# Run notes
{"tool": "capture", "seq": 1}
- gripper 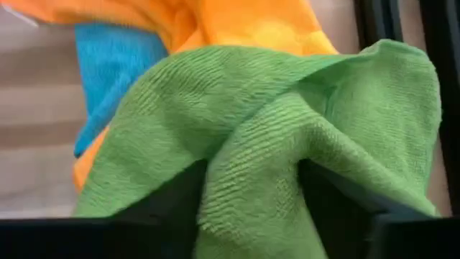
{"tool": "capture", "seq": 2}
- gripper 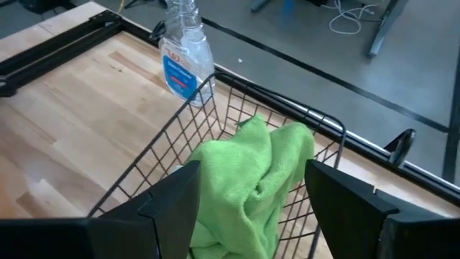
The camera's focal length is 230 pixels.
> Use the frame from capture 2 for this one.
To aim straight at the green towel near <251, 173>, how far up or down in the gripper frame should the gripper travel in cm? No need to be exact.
9 down
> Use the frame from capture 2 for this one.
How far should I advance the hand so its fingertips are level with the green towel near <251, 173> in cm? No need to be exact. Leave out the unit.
14
